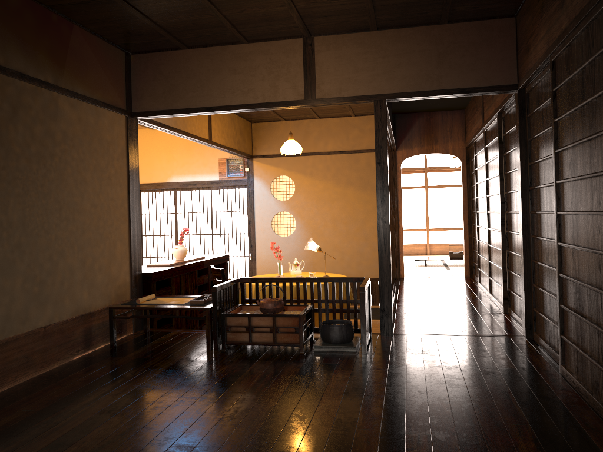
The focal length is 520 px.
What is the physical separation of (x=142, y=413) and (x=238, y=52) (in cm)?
316

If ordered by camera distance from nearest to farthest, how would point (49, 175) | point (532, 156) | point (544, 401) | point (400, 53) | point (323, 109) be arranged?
point (544, 401)
point (49, 175)
point (532, 156)
point (400, 53)
point (323, 109)

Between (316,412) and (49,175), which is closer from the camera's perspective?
(316,412)

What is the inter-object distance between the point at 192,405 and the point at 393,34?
3290mm

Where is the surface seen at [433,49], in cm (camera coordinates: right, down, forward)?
(110, -134, 435)

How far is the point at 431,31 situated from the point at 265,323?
2751 mm

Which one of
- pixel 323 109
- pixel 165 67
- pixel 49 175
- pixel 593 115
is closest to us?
pixel 593 115

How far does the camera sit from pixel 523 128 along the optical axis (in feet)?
13.8

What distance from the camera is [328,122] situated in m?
8.45

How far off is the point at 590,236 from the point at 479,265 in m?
4.48

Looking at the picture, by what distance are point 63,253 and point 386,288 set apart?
2.56 m

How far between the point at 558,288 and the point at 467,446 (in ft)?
4.60

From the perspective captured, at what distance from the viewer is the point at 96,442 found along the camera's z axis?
2.46 metres

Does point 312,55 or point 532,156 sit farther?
point 312,55

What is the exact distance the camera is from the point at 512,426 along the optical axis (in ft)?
8.22

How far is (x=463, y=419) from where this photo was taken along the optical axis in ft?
8.55

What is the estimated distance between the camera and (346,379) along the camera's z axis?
3288mm

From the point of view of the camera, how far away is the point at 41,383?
133 inches

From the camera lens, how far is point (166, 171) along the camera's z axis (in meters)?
9.02

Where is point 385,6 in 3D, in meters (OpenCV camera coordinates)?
(0.64, -1.55, 3.95)

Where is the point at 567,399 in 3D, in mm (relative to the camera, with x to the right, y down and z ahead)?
(1443, 1024, 2828)

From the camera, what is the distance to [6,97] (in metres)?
3.38

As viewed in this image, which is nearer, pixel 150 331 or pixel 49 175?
pixel 49 175
